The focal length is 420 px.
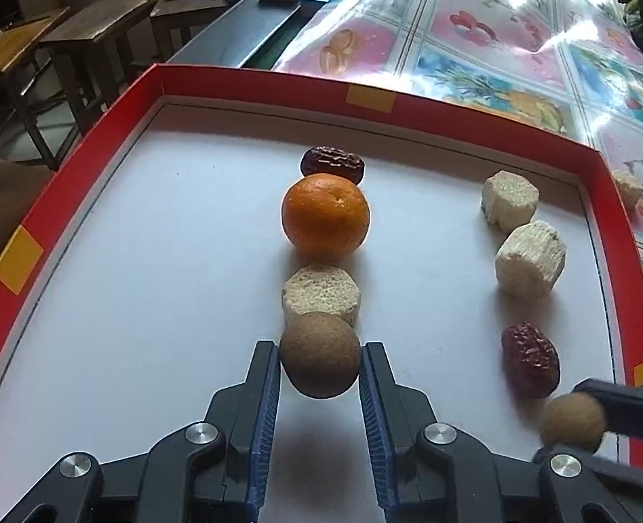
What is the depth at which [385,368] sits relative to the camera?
104 millimetres

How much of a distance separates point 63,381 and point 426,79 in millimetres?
278

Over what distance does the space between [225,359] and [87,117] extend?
140.0 centimetres

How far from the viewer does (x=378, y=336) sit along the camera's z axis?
15.1cm

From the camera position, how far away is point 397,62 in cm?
27.0

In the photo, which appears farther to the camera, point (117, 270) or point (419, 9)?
point (419, 9)

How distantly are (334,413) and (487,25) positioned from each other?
0.35 m

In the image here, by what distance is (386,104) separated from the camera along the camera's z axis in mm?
205

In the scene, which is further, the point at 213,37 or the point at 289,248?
the point at 213,37

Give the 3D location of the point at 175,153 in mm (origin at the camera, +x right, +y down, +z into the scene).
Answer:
(-76, -56, 202)

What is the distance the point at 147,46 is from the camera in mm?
1359

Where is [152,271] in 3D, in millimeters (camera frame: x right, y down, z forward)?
(-70, 4, 164)

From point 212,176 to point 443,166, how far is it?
0.12m

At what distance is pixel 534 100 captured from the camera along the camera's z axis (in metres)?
0.27

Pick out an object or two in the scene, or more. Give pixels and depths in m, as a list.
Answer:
- flowered tablecloth (526, 17): 0.334 m
- pale cut chunk (321, 294): 0.141 m
- brown round fruit (321, 355): 0.110 m
- red date (530, 361): 0.133 m
- red-rimmed white tray (17, 255): 0.139 m

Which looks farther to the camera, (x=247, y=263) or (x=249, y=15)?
(x=249, y=15)

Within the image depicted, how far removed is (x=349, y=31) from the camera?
273 millimetres

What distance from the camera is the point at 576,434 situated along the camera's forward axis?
9.9cm
